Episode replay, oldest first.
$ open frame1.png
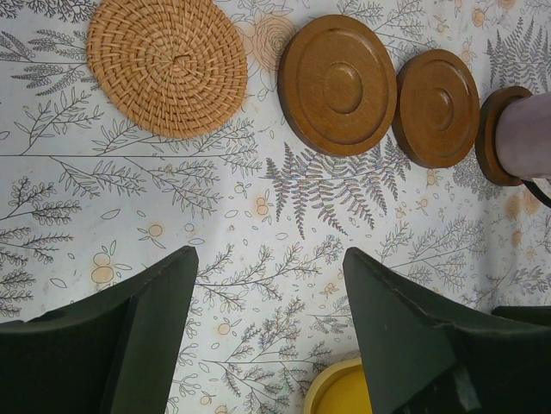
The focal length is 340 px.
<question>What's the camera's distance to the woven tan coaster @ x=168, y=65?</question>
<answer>about 213 mm</answer>
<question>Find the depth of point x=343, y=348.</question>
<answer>about 299 mm</answer>
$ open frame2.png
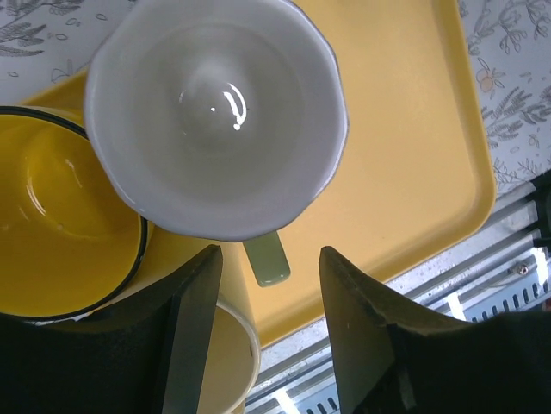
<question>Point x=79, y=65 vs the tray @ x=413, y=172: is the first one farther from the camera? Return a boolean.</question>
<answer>false</answer>
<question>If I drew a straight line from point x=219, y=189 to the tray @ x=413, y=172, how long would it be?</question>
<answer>about 180 mm</answer>
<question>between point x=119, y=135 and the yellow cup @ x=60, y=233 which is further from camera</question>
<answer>the yellow cup @ x=60, y=233</answer>
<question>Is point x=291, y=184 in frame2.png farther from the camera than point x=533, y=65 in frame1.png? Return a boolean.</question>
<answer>false</answer>
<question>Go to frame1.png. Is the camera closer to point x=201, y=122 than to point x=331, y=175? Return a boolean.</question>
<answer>true</answer>
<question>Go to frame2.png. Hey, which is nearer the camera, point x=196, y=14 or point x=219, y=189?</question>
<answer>point x=196, y=14</answer>
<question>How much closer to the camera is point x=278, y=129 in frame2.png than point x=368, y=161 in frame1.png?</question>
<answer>171 mm</answer>
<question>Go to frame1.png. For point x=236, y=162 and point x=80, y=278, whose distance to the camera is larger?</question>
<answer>point x=236, y=162</answer>
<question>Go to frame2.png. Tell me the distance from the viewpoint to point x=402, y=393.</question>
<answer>about 61 mm</answer>
